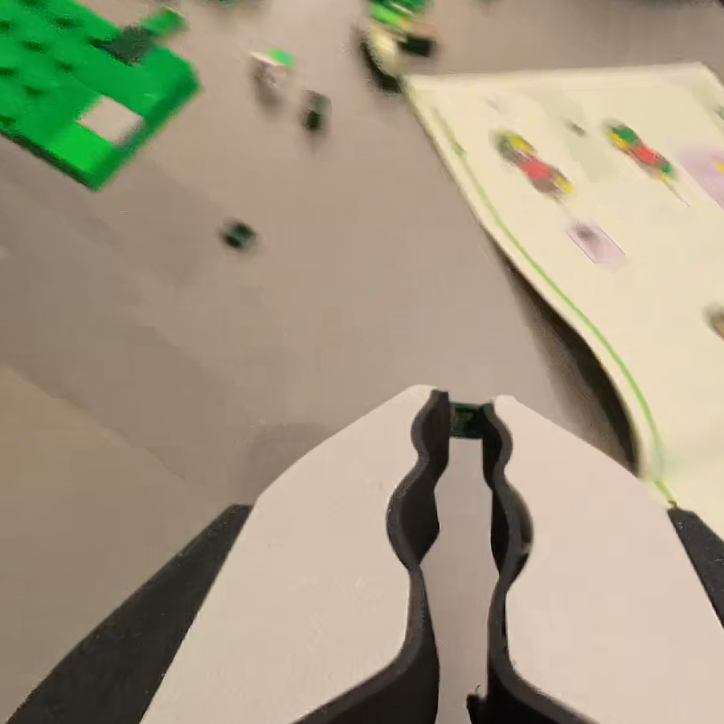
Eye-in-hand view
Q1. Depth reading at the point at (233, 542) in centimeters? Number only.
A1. 8.9

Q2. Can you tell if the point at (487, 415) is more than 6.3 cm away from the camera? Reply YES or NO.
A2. YES.

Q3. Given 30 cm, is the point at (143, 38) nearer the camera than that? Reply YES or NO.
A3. YES.

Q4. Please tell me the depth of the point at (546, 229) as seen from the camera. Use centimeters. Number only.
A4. 24.9

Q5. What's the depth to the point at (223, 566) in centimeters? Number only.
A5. 8.5

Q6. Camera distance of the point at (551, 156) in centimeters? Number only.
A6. 27.6

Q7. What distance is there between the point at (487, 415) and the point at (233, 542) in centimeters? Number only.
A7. 4.9

